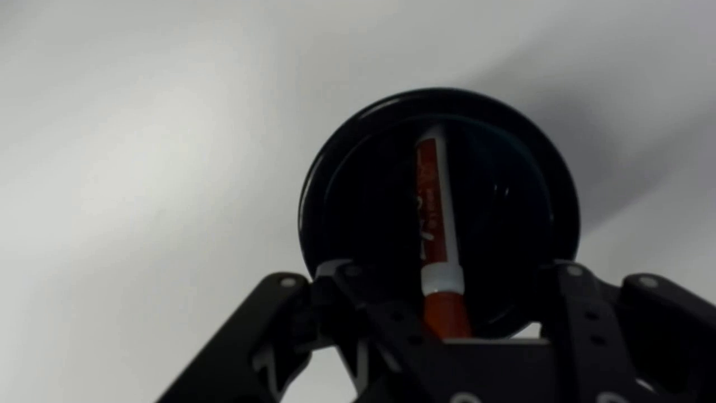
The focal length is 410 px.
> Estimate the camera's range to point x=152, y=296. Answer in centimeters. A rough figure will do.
roughly 28 cm
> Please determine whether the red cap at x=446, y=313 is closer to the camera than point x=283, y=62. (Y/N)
Y
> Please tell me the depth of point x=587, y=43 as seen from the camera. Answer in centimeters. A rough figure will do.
roughly 22 cm
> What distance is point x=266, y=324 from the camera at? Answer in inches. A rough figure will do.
roughly 4 in
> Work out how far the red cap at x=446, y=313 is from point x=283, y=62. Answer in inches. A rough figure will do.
roughly 7 in
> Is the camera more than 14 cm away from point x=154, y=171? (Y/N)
Y
